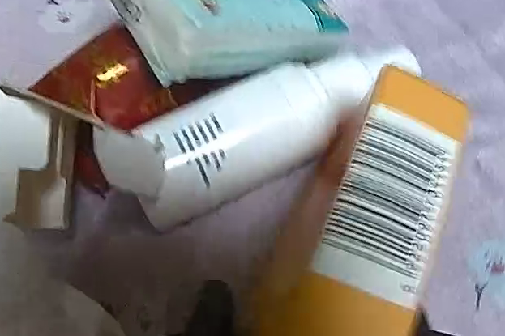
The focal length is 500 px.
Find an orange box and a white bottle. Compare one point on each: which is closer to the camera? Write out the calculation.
Orange box: at (354, 299), depth ≈ 9.4 cm
White bottle: at (248, 137), depth ≈ 13.6 cm
Compare the depths: 9.4 < 13.6
Closer: orange box
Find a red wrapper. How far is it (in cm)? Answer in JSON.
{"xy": [110, 81], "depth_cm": 13.7}
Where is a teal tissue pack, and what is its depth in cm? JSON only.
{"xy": [224, 8], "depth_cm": 13.3}
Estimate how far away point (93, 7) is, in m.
0.193
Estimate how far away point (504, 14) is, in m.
0.202
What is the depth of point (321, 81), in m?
0.148
